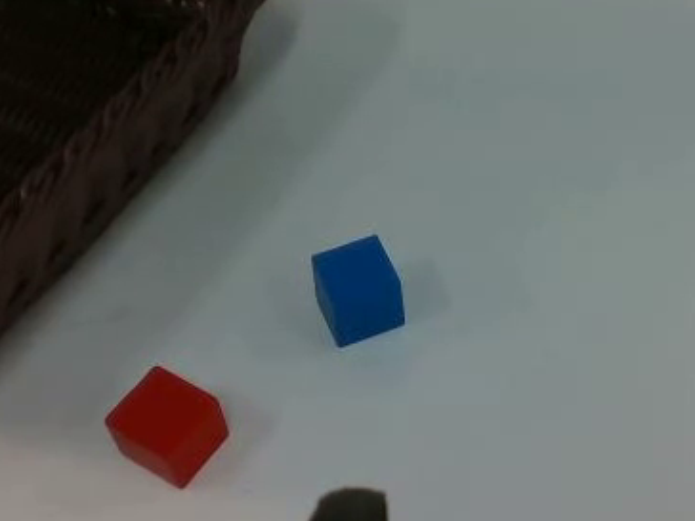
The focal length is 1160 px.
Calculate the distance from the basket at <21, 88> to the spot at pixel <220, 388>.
The spot at pixel <220, 388> lies at a distance from the basket at <21, 88> of about 7.8 inches.

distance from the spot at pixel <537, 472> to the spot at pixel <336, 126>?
The distance separating the spot at pixel <537, 472> and the spot at pixel <336, 126> is roughly 8.2 inches.

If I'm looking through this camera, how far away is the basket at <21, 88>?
From the viewpoint of this photo, the basket at <21, 88> is 22.5 inches away.

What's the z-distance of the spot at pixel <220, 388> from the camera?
From where the picture was taken, the spot at pixel <220, 388> is about 18.5 inches away.

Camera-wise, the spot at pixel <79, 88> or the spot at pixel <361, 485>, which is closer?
From the camera's viewpoint, the closer of the spot at pixel <79, 88> and the spot at pixel <361, 485> is the spot at pixel <361, 485>.

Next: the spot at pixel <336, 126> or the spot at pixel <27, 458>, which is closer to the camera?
Of the spot at pixel <336, 126> and the spot at pixel <27, 458>, nearest the camera position is the spot at pixel <27, 458>.

